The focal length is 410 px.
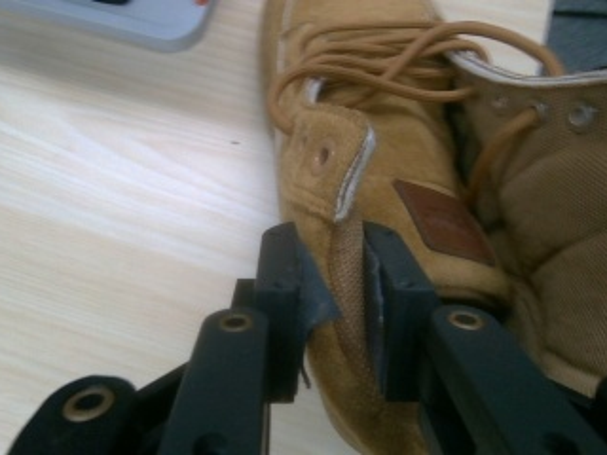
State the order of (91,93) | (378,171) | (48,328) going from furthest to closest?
(91,93) > (48,328) > (378,171)

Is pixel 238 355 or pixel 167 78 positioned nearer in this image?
pixel 238 355

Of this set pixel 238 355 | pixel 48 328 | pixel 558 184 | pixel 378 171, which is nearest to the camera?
pixel 238 355

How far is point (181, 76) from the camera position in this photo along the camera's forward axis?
0.828 ft

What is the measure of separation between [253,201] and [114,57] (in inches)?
5.16

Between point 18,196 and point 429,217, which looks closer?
point 429,217

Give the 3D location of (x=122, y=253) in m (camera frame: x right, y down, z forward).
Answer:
(-0.103, 0.015, 0.231)

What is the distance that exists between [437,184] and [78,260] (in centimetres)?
19.5

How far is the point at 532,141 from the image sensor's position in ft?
0.47

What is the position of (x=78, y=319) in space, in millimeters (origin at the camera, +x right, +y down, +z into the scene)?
(-124, 51, 223)

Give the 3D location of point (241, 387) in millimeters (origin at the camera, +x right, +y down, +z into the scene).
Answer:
(-9, 22, 57)

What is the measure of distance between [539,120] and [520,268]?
51 mm

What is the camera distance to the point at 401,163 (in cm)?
16.2

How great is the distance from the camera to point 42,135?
245mm

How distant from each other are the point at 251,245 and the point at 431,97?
0.393ft

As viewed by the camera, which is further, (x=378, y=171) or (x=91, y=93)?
(x=91, y=93)

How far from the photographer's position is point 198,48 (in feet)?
0.84

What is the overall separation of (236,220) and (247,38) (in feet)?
0.38

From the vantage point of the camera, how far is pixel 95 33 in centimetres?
25.9

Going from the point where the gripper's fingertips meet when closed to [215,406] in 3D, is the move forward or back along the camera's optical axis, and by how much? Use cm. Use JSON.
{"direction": "back", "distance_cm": 5.9}

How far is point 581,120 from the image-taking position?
127 mm

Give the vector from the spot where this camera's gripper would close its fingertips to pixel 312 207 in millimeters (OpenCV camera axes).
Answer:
(-3, -12, 7)

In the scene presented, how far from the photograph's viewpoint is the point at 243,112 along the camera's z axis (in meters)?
0.25

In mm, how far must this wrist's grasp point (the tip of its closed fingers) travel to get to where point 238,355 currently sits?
53

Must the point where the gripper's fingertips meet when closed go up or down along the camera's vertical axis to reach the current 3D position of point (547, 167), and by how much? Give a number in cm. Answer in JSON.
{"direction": "up", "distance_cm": 2.6}

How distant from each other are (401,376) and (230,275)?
15.8 cm

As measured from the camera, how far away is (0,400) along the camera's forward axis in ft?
0.70
